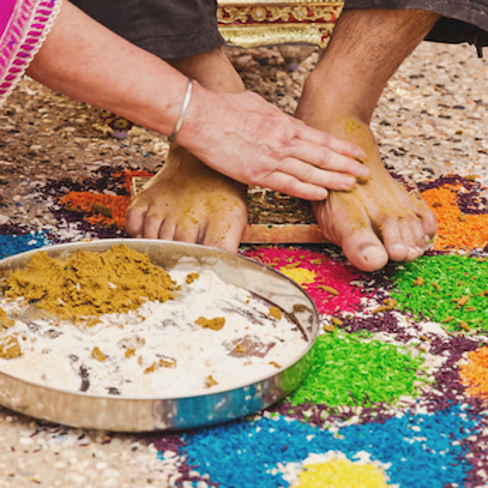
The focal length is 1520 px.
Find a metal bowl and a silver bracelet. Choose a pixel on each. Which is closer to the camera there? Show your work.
Metal bowl: at (130, 405), depth ≈ 105.3 cm
Silver bracelet: at (182, 110), depth ≈ 125.6 cm
Depths: 105.3 < 125.6
Answer: metal bowl
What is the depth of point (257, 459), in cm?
106.9
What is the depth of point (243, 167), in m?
1.288
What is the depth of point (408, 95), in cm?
173.4
